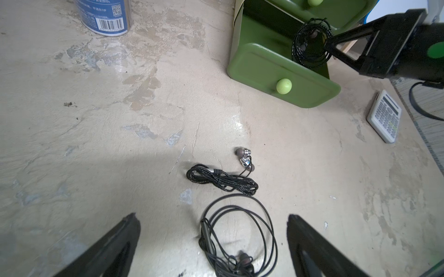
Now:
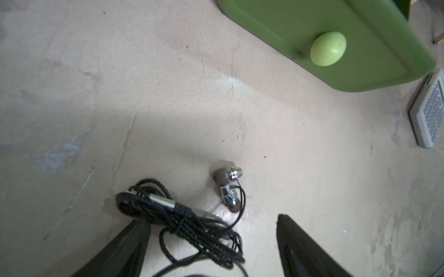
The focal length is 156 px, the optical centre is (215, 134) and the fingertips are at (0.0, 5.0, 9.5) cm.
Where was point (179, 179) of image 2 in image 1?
[220, 152]
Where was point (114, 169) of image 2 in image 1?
[192, 146]
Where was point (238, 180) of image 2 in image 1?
[250, 155]
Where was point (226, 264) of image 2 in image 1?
[247, 193]
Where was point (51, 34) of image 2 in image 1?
[167, 94]
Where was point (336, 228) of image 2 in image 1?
[325, 194]
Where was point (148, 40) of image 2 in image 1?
[200, 92]
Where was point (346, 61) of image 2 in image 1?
[297, 91]
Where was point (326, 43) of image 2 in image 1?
[281, 83]
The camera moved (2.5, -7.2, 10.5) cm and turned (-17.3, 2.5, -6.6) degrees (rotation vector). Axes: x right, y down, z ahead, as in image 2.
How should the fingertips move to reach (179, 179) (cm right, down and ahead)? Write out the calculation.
Match in image 1: (220, 152)
Lens distortion: small
Corrected for the turn = (220, 152) rotated by (17.3, -2.5, 6.6) degrees = (214, 105)
Shift in y = 105 - 179 = -74 px
Pixels from centre = 105 - 134 = -29 px
Depth = (focal length * move down - pixels from centre * move ahead) / shift = (156 * (-7.2) - (-29) * 10.5) / (-74) = (-1123.2 - (-304.5)) / (-74) = -818.7 / (-74) = 11.1 cm
Right of the camera: about -2.5 cm
Down from the camera: about 2.9 cm
Offset = (right, down, depth) - fingertips = (-2.5, 2.9, 11.1) - (0.0, 5.0, 9.5) = (-2.5, -2.1, 1.6) cm
Would the fingertips close on that exact spot? no
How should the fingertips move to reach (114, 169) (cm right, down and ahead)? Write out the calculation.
Match in image 1: (192, 146)
Lens distortion: small
Corrected for the turn = (192, 146) rotated by (17.3, -2.5, 6.6) degrees = (186, 95)
Shift in y = 95 - 169 = -74 px
Pixels from centre = 95 - 134 = -39 px
Depth = (focal length * move down - pixels from centre * move ahead) / shift = (156 * (-7.2) - (-39) * 10.5) / (-74) = (-1123.2 - (-409.5)) / (-74) = -713.7 / (-74) = 9.6 cm
Right of the camera: about -6.2 cm
Down from the camera: about 2.0 cm
Offset = (right, down, depth) - fingertips = (-6.2, 2.0, 9.6) - (0.0, 5.0, 9.5) = (-6.2, -3.0, 0.1) cm
Would the fingertips close on that exact spot? no
